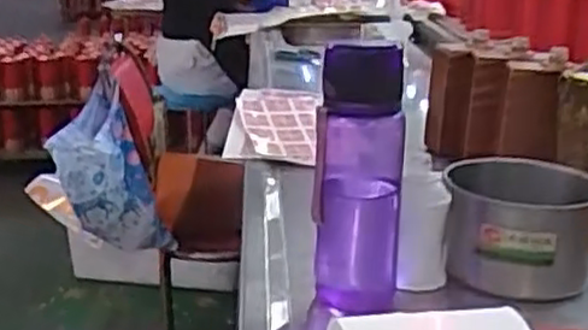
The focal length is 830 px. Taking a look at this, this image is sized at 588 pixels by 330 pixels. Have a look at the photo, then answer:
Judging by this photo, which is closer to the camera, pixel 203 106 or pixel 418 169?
pixel 418 169

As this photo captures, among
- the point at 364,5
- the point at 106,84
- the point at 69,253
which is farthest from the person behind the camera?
the point at 364,5

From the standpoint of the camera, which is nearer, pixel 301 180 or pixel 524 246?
pixel 524 246

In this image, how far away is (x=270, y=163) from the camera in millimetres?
1122

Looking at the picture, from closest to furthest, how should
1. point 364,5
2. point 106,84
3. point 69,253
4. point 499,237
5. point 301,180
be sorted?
point 499,237
point 301,180
point 106,84
point 69,253
point 364,5

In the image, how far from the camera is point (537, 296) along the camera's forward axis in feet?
2.48

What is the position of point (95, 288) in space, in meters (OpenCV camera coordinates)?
(-0.574, 0.358, 2.356)

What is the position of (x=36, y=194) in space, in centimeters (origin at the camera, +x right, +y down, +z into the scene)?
(-72.7, 8.3, 228.5)

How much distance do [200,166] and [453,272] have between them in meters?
1.06

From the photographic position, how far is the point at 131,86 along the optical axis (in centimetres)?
181.3

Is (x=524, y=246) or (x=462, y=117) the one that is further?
(x=462, y=117)

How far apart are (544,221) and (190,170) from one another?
3.748ft

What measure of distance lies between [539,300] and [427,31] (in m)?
1.49

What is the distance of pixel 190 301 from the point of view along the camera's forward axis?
225.9 cm

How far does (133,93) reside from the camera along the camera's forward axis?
5.968 ft

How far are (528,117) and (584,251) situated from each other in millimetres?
329

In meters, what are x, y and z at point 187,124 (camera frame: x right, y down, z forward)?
(-0.376, -0.142, 2.890)

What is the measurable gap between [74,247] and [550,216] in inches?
72.17

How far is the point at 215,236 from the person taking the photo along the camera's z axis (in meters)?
1.67

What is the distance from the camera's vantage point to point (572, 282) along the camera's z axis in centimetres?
74.3

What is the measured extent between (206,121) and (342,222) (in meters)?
2.17

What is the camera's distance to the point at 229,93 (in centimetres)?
264.8

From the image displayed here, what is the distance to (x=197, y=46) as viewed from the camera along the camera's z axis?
8.774ft
